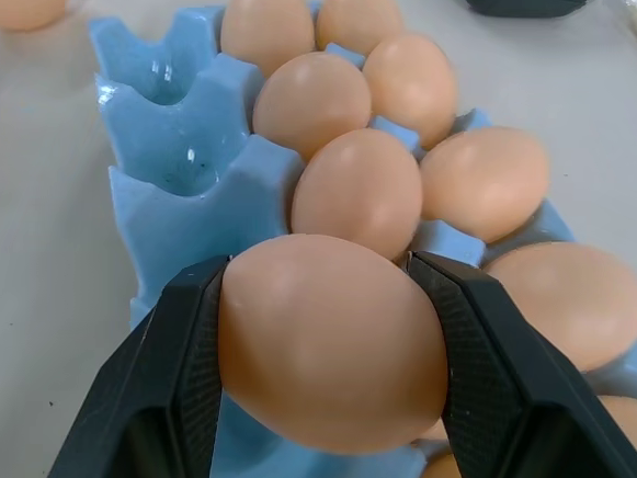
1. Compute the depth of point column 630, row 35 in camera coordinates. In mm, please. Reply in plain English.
The camera is separated from point column 630, row 35 by 298mm.
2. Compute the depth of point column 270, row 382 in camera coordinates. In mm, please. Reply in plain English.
The camera is separated from point column 270, row 382 by 77mm.
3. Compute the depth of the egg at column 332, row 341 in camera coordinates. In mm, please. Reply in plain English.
The camera is separated from the egg at column 332, row 341 by 76mm.
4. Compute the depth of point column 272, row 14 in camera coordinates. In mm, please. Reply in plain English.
The camera is separated from point column 272, row 14 by 166mm.
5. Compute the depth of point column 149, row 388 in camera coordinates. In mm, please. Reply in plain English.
The camera is separated from point column 149, row 388 by 61mm.
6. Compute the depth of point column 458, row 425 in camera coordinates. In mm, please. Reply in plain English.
The camera is separated from point column 458, row 425 by 76mm.
